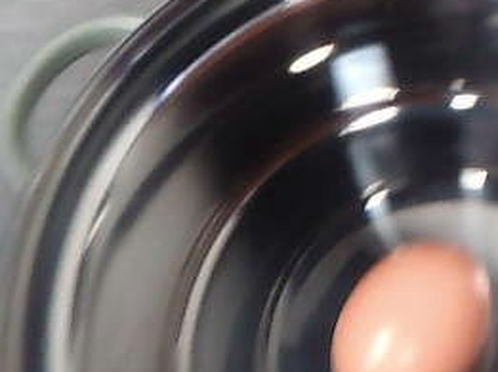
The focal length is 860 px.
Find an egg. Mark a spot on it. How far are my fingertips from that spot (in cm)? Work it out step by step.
Where the fingertips would meet: at (289, 333), depth ~ 13.4 cm
Egg: at (413, 327), depth ~ 25.5 cm
Forward = object depth - fingertip depth = 25.5 - 13.4 = 12.1 cm
Right of the fingertips ~ 3.7 cm
Down from the fingertips ~ 2.2 cm
Distance = sqrt(forward**2 + right**2 + down**2) = sqrt(12.1**2 + 3.7**2 + 2.2**2) = 12.8 cm
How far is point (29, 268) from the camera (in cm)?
23.8
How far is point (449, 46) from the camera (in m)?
0.269
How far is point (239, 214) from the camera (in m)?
0.291
